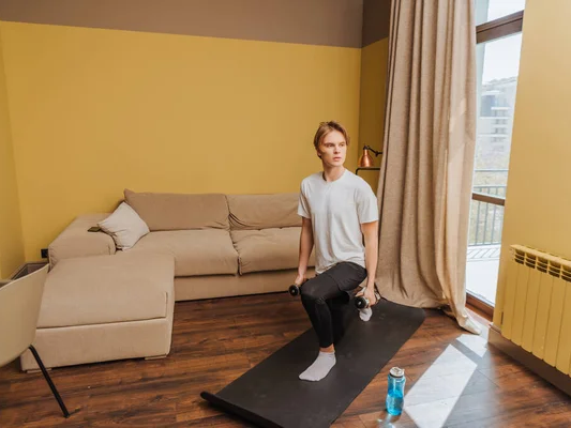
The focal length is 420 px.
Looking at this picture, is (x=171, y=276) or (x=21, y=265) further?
(x=21, y=265)

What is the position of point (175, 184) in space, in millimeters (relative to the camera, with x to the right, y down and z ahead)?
(-1087, -291, 4225)

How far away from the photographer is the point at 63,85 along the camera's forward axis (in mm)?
3841

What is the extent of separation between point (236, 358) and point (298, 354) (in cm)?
37

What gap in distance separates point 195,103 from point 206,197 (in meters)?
0.93

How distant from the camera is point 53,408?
6.88ft

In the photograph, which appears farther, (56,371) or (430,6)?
(430,6)

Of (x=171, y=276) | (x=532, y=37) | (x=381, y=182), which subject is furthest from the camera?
(x=381, y=182)

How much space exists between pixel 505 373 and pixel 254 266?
1.89 metres

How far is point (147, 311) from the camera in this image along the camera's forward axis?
2474mm

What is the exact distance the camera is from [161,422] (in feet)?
6.56

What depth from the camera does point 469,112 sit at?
111 inches

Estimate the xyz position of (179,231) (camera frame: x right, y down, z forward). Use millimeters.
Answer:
(-936, 156, 3783)

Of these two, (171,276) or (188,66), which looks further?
(188,66)

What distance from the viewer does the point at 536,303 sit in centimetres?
228

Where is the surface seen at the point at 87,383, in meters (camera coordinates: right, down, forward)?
(-1.06, 0.91, 2.31)

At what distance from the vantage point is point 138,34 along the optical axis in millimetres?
3916

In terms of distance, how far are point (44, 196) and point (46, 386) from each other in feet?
7.21

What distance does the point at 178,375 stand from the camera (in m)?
2.38

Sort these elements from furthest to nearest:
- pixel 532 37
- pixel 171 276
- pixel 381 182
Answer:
pixel 381 182
pixel 171 276
pixel 532 37

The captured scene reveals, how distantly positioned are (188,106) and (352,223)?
2406mm

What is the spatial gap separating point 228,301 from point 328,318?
4.34 feet

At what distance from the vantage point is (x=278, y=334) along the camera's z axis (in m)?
2.85
